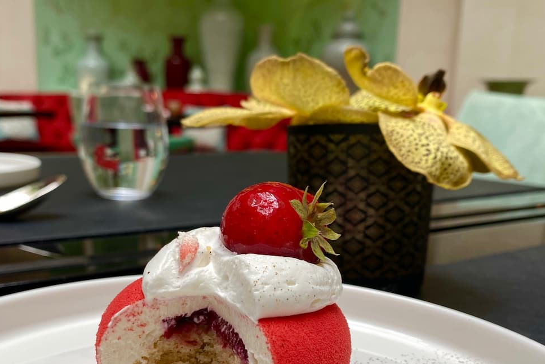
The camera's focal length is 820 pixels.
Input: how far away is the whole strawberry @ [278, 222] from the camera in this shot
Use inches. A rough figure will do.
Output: 9 inches
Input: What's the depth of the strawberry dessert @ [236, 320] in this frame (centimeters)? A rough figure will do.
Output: 25 centimeters
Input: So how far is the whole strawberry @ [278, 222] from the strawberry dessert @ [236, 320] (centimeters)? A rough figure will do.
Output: 4 centimeters
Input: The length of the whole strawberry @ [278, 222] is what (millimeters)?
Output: 35 millimeters
